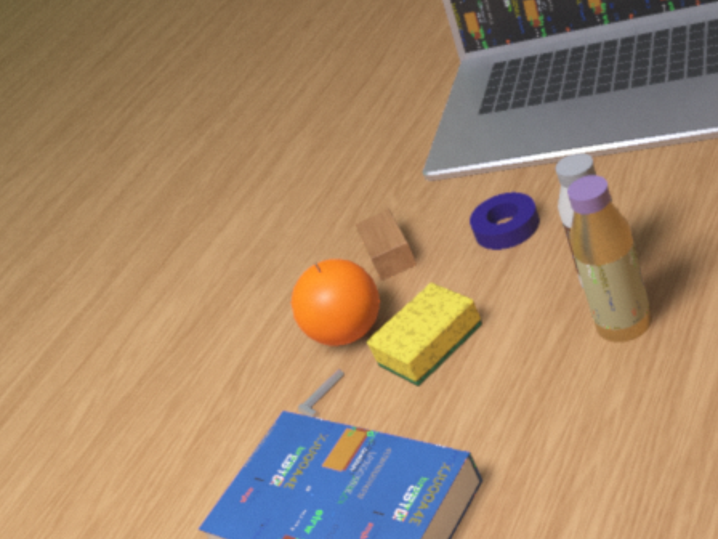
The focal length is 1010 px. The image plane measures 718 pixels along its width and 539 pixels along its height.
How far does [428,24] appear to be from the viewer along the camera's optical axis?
141.0cm

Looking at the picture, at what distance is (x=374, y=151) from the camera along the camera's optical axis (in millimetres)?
1200

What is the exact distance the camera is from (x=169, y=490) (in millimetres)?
881

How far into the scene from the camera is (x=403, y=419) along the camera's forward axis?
2.771 feet

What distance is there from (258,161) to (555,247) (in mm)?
477

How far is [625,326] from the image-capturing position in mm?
811

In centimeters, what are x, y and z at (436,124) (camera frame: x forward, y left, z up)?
(119.6, -9.1, 17.0)

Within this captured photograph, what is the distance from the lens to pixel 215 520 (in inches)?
30.83

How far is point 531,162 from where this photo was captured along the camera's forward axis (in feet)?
3.459

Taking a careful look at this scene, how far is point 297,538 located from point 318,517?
2.2cm

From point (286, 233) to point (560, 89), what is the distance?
34.5cm

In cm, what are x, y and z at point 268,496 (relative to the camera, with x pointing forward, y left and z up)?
(78.2, 7.1, -17.7)

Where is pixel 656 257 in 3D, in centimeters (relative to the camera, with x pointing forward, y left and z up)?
(88.5, -26.0, 1.0)

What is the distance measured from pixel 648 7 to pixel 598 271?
508mm

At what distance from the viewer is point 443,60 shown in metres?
1.314

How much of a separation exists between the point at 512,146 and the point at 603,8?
23.1 centimetres

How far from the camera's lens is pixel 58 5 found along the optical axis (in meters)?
2.128
